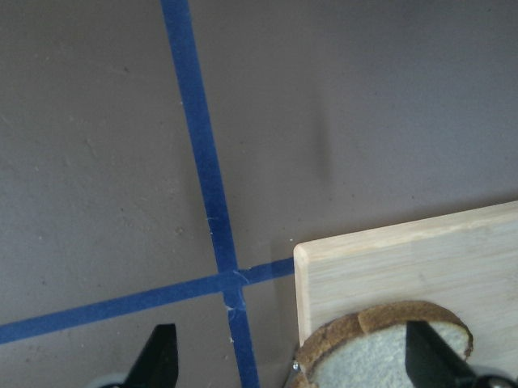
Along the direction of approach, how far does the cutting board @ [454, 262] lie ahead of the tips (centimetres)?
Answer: About 3.5 centimetres along the axis.
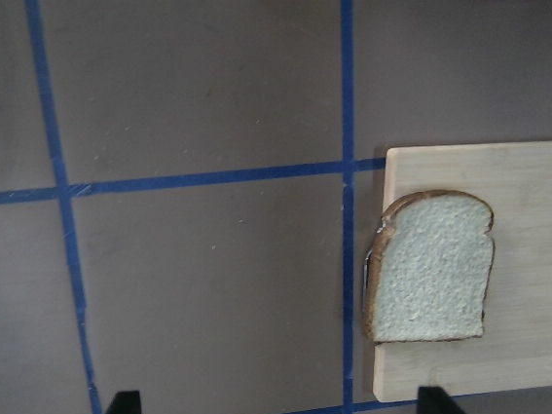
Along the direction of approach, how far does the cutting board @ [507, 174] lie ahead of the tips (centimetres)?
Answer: About 23.6 centimetres along the axis.
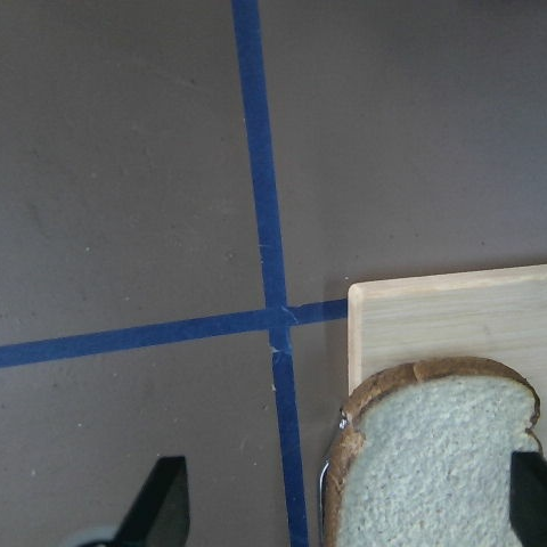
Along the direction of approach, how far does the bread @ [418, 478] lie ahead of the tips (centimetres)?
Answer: About 8.3 centimetres along the axis.
